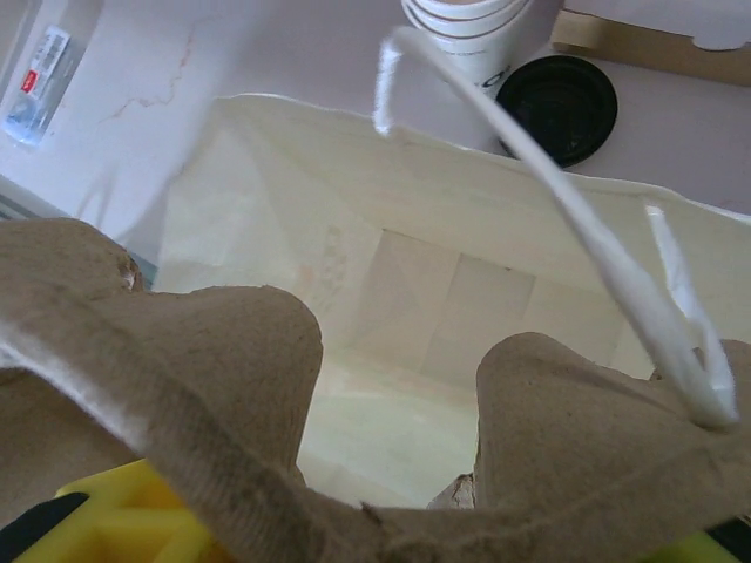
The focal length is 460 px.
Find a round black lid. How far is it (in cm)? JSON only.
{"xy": [557, 108], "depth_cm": 36.5}
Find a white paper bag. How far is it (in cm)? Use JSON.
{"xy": [446, 305], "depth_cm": 39.0}
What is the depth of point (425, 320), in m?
0.394
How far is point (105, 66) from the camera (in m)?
0.480
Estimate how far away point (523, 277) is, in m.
0.376
